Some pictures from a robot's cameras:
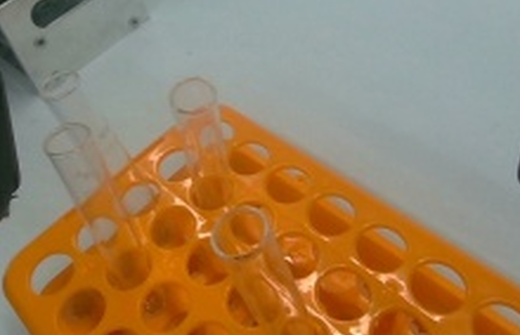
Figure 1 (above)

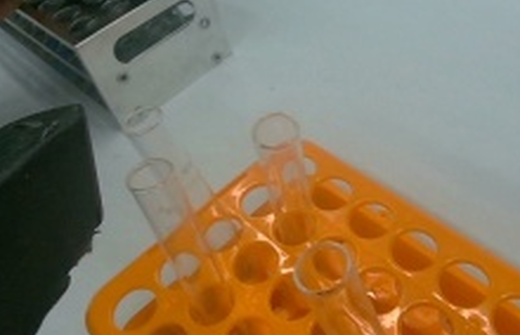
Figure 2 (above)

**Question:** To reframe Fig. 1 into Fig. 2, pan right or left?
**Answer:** left

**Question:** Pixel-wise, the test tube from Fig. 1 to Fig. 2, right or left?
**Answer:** right

